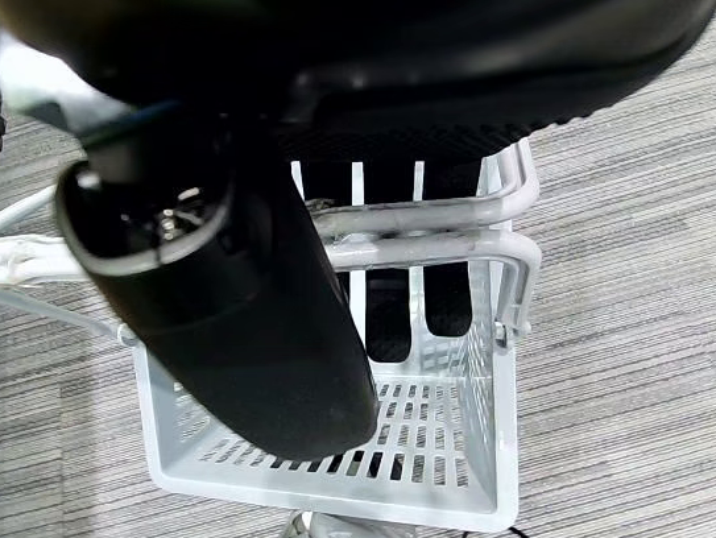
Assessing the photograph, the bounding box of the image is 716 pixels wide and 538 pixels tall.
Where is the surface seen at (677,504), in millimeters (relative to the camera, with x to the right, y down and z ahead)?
(421, 310, 500)

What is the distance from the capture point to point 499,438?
0.27m

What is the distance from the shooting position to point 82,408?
661 mm

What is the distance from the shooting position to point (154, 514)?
0.59 metres

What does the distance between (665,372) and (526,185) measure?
607 millimetres

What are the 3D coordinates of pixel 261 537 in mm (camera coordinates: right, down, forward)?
(-139, 388, 558)

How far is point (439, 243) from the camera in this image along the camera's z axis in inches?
4.34

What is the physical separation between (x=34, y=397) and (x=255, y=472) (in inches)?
23.57

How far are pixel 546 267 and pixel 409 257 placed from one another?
1.993 ft

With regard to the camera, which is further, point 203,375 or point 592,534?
point 592,534

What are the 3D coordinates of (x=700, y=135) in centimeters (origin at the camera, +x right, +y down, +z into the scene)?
(59.9, -23.3, 69.0)

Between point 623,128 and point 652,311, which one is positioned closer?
point 652,311

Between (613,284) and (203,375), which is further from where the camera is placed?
(613,284)

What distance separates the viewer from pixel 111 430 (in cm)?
64.1

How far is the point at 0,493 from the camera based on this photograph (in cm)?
62.5

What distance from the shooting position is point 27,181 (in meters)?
0.86

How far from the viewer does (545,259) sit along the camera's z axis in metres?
0.65

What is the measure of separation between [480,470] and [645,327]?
450 mm

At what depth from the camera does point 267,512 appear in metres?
0.57

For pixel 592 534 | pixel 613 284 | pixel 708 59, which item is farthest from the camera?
pixel 708 59

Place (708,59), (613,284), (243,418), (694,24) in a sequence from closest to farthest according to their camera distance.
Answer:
(694,24), (243,418), (613,284), (708,59)

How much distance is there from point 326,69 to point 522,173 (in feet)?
0.34

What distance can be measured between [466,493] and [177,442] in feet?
0.77
